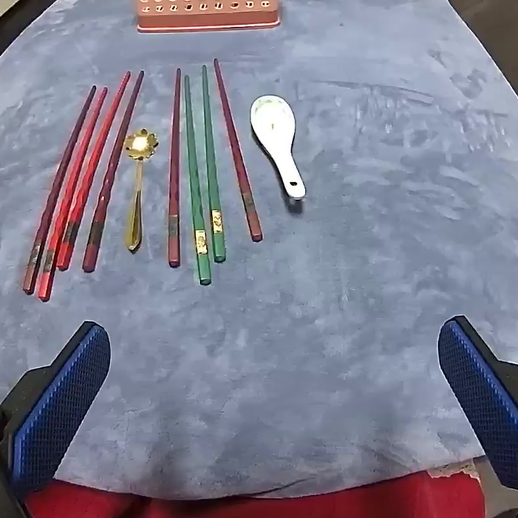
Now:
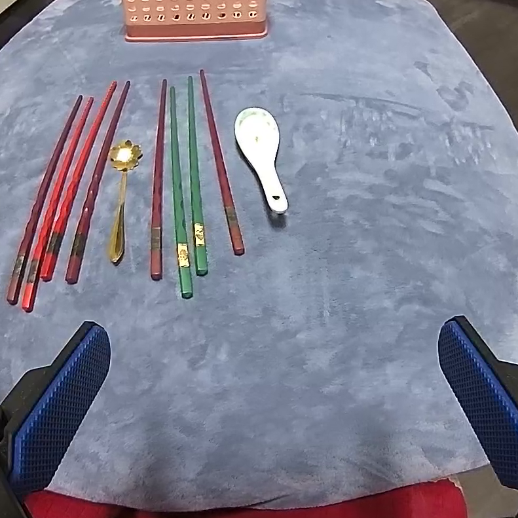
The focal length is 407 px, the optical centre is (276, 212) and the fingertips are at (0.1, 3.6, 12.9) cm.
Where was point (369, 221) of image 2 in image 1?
[386, 207]
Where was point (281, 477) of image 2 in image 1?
[299, 464]
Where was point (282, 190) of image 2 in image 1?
[299, 176]
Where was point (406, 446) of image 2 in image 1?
[422, 432]
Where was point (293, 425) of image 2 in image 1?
[311, 412]
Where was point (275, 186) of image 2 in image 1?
[292, 173]
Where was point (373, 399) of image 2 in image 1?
[391, 384]
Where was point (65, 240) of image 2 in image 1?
[82, 229]
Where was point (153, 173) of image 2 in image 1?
[169, 162]
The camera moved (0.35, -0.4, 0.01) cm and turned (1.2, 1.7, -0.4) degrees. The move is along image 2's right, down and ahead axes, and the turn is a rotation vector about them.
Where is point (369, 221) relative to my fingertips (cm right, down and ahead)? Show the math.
In image 1: (386, 207)
Lens distortion: small
Without the rotation = (386, 207) rotated by (-1.2, -1.7, 0.4) degrees = (373, 216)
Disparity in y = 216 - 221 = -5 px, too small to triangulate
Estimated depth ≈ 30.4 cm
Right of the camera ≈ 7.1 cm
Down from the camera ≈ 0.7 cm
From the fingertips = (right, down, depth) - fingertips = (7.1, 0.7, 30.4) - (0.1, 3.6, 12.9) = (7.0, -2.9, 17.5) cm
Between the fingers? no
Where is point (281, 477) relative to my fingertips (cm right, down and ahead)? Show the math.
In image 1: (299, 464)
Lens distortion: too large to triangulate
Estimated depth ≈ 18.7 cm
Right of the camera ≈ 0.3 cm
Down from the camera ≈ 14.4 cm
From the fingertips = (right, down, depth) - fingertips = (0.3, 14.4, 18.7) - (0.1, 3.6, 12.9) = (0.2, 10.8, 5.8) cm
Between the fingers? no
